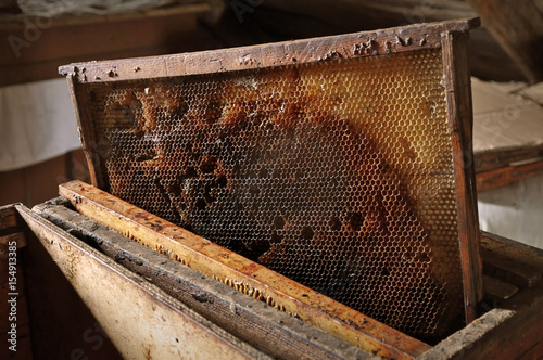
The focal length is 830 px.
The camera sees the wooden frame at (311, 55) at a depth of 85.2 cm.
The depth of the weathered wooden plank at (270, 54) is 87.7 cm.
